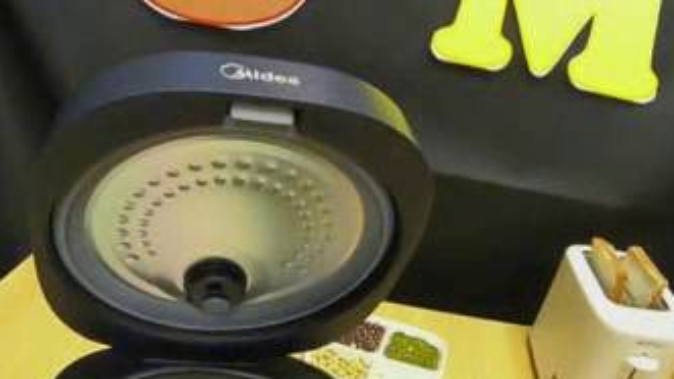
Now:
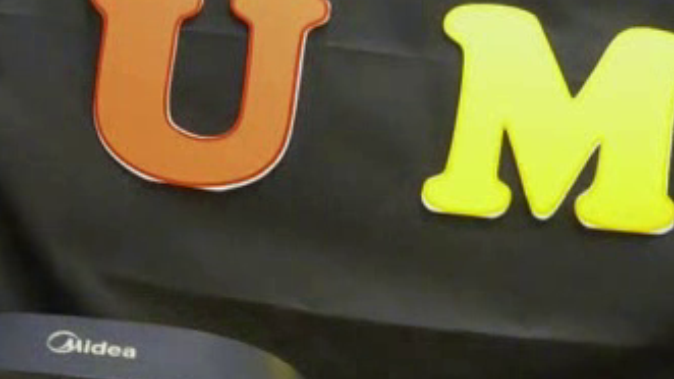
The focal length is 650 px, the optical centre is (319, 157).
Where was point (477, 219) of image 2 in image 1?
[480, 70]
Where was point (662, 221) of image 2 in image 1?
[645, 91]
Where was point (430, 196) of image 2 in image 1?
[439, 46]
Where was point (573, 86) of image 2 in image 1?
out of view
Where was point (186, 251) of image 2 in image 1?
hidden
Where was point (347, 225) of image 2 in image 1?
[360, 66]
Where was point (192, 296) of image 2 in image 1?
hidden
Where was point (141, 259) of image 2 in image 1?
hidden
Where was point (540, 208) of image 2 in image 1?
[537, 66]
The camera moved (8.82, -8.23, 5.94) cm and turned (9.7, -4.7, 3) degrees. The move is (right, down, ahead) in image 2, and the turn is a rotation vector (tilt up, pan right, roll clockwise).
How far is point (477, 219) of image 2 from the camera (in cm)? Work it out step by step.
In image 1: (480, 70)
Lens distortion: too large to triangulate
Depth by eye: about 78.4 cm
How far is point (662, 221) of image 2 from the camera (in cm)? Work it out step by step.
In image 1: (645, 91)
Lens distortion: too large to triangulate
Depth by eye: about 75.3 cm
